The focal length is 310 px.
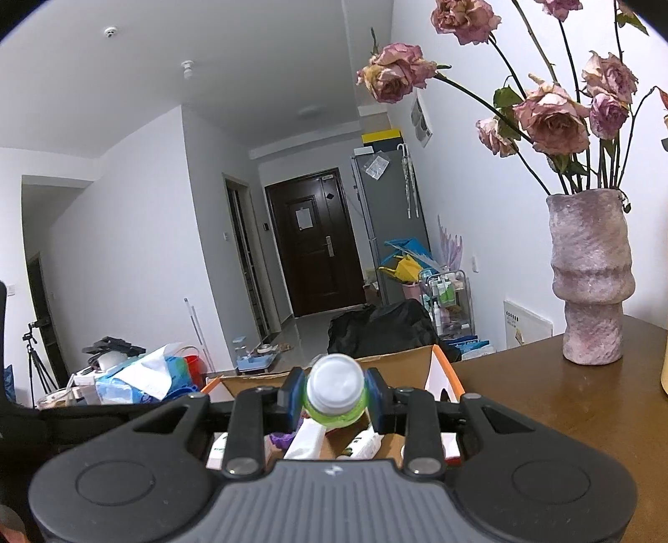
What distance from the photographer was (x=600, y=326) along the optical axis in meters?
0.31

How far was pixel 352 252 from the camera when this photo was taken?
182.56 inches

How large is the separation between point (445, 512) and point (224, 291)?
3032 millimetres

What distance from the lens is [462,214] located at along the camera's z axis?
165.4cm

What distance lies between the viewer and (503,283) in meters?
1.28

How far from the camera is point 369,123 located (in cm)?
322.8

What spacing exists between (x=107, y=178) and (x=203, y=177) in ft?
3.83

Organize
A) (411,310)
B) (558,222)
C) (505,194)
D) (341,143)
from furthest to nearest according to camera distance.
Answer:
1. (341,143)
2. (411,310)
3. (505,194)
4. (558,222)

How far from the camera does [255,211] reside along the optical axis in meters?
4.08

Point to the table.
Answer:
(521, 409)

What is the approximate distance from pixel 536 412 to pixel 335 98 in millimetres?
3847

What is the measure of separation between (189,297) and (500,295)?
2475mm

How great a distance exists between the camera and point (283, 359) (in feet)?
10.07

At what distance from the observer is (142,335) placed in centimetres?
271.7

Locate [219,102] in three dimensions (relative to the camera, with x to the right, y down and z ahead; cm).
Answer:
(-118.2, -203.6, 254.2)

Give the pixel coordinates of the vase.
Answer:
(588,275)

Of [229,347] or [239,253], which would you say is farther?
[239,253]

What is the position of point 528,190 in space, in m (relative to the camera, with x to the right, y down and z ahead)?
(0.656, -0.378, 0.856)

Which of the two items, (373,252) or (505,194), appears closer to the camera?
(505,194)

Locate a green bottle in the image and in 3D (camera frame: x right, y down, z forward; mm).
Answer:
[336, 395], at (1, 35, 114)
